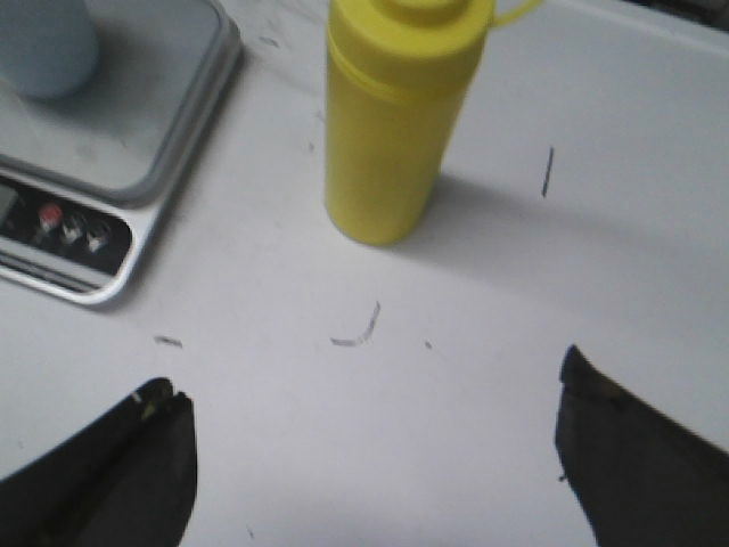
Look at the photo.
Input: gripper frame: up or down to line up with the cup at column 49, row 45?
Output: It's up.
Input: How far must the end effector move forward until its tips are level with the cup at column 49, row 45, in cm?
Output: That'd be 20.5 cm.
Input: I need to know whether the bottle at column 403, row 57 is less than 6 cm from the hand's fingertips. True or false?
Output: false
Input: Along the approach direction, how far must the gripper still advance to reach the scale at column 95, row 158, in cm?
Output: Around 21.4 cm to go.
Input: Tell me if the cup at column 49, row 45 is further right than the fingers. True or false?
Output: false
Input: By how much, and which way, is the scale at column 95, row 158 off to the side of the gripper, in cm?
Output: Best guess: 15.2 cm left.
